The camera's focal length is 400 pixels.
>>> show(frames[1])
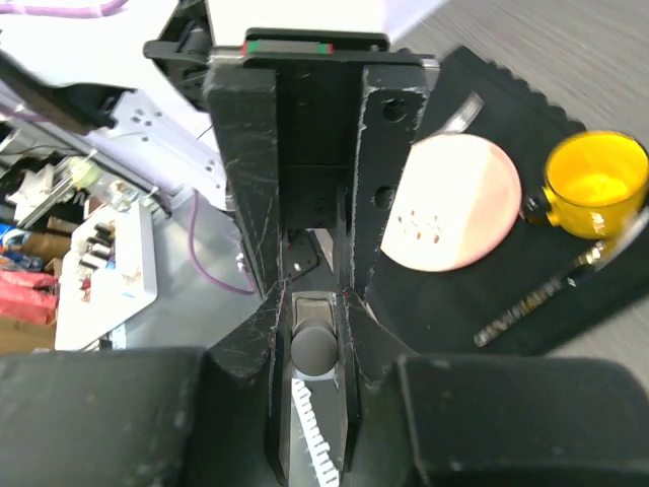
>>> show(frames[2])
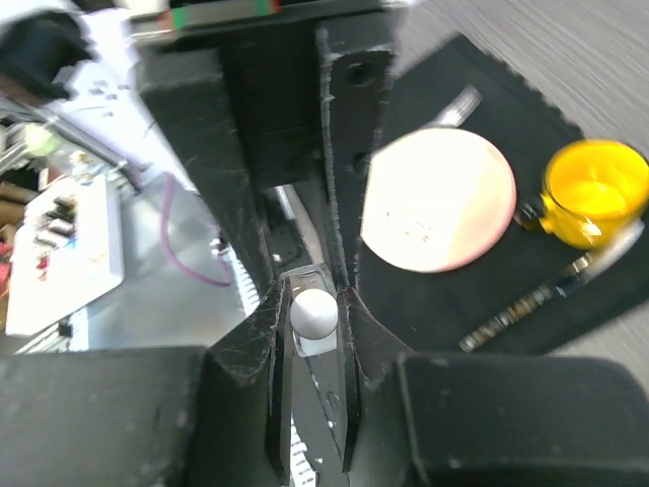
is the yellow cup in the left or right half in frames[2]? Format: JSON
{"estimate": "right"}
